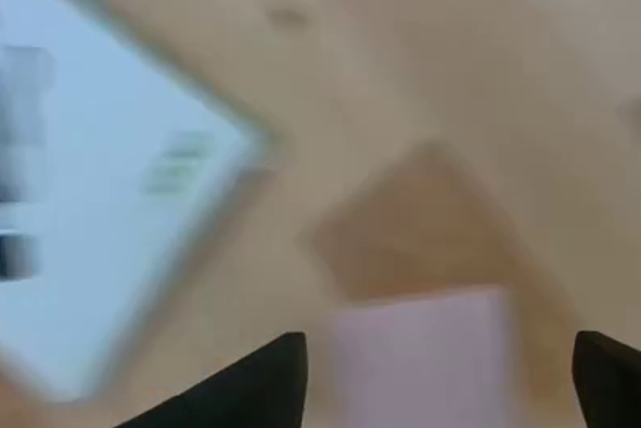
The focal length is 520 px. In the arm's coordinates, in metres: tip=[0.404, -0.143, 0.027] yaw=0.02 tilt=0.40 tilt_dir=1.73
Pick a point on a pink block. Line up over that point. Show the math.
Pink block: at (427, 393)
Going straight down, the gripper lands at: (442, 341)
Error right in the image ≈ -0.004 m
Error up in the image ≈ -0.015 m
Image right, in the arm's axes = (cos(yaw), sin(yaw)) = (cos(0.02), sin(0.02)) = (1.000, 0.020)
Image up, in the arm's axes = (-sin(yaw), cos(yaw)) = (-0.020, 1.000)
Move = error right * image right + error up * image up = -0.004 * (1.000, 0.020) + (-0.015) * (-0.020, 1.000) = (-0.004, -0.015) m
Target = tip + move = (0.404, -0.143) + (-0.004, -0.015) = (0.400, -0.158) m
Distance to move = sqrt((-0.004)^2 + (-0.015)^2) = 0.016 m
Lined up already (within 0.02 m)? 0.016 < 0.02, so yes
